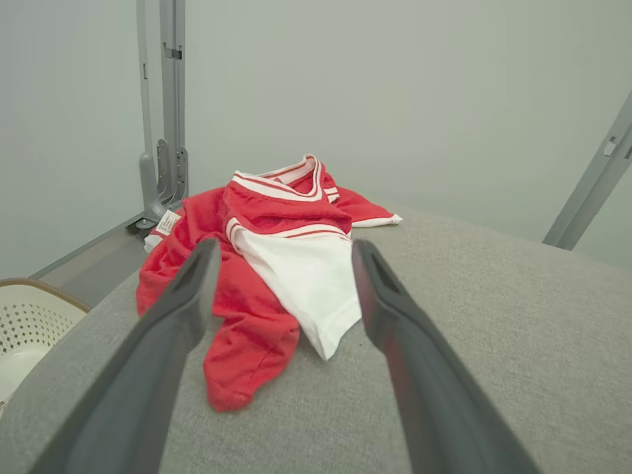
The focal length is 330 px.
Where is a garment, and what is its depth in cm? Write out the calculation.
Pixel: (280, 216)
Edges: (177, 221), (340, 336)
Size in pixels = √((340 − 177)² + (336 − 221)²) = 199 px
Actual size ≈ 17.8 cm
Depth = focal length × actual size / size in pixels = 330 × 17.8 / 199 = 29.5 cm
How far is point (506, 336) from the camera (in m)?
0.278
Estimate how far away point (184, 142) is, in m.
0.852
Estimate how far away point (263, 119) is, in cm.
75.7
